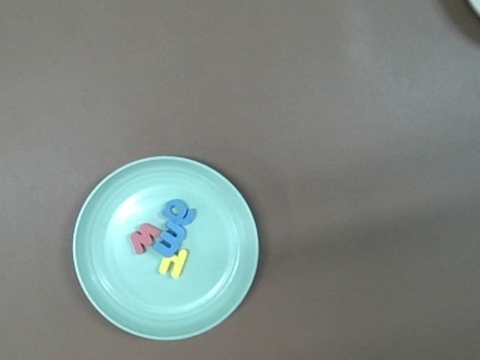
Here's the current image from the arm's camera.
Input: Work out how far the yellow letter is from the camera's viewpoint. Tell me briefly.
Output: Around 54 cm.
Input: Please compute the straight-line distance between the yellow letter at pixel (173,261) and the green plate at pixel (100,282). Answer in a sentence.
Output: I'd say 8 cm.
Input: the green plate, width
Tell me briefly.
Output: Probably around 20 cm.
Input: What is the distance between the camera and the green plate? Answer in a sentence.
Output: I'd estimate 54 cm.
